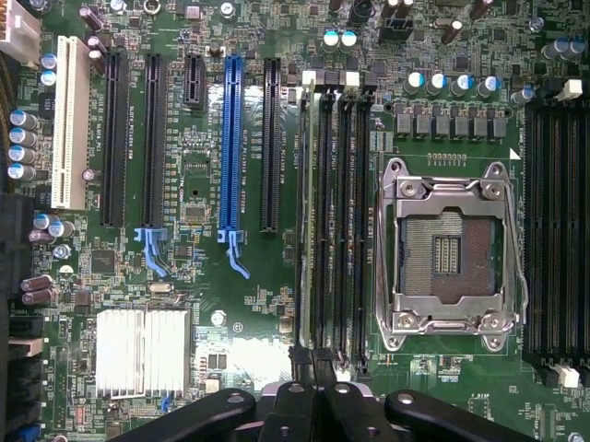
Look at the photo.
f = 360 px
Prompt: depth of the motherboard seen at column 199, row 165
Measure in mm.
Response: It's roughly 195mm from the lens.

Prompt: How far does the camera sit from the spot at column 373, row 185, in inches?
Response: 7.7in or so.

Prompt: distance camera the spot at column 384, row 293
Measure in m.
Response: Roughly 0.194m.

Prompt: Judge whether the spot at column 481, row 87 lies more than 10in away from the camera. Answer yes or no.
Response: no

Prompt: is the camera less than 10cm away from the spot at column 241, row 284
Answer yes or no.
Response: no

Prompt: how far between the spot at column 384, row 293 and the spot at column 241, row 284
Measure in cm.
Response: roughly 7.7cm

